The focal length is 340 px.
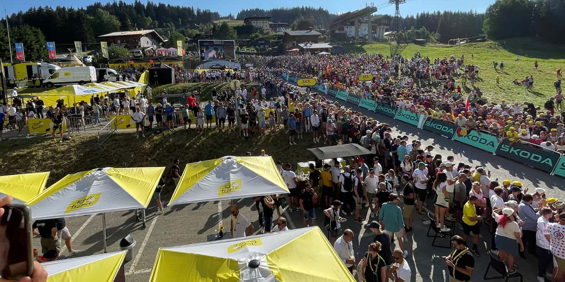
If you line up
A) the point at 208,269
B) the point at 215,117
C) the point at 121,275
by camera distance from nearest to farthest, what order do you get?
the point at 208,269
the point at 121,275
the point at 215,117

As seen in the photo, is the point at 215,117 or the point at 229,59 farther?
the point at 229,59

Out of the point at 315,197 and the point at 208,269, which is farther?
the point at 315,197

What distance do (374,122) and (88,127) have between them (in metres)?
16.9

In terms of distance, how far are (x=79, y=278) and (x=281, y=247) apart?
3.09 metres

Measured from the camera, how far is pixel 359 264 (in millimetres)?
6633

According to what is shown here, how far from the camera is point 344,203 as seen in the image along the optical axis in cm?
1121

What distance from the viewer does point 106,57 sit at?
173ft

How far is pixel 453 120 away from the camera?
1925 cm

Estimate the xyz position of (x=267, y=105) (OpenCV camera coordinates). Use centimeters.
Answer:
(-96, -221, 2085)

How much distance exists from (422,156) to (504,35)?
81129 mm

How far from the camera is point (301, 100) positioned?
24.1 meters

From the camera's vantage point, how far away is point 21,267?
1.69 meters

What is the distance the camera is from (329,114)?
17.8 metres

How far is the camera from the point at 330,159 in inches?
543

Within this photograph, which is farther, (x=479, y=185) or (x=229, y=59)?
(x=229, y=59)

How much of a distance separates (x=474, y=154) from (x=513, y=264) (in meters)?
9.33

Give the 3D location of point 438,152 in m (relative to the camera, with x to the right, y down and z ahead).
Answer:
(7.41, 0.57, 16.35)

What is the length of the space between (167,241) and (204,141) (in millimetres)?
8497

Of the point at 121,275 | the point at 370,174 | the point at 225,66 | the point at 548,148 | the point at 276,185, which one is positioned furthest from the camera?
the point at 225,66

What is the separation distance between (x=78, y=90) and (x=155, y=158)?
6128 mm

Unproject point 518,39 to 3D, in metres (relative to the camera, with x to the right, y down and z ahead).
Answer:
(48.51, -20.97, 71.95)

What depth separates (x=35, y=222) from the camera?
8119 millimetres
